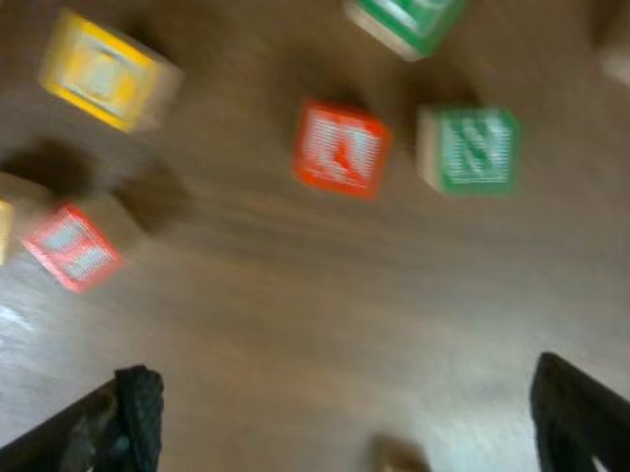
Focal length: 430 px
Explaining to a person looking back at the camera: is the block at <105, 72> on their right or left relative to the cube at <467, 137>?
right
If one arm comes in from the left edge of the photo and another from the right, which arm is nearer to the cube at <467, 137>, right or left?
right
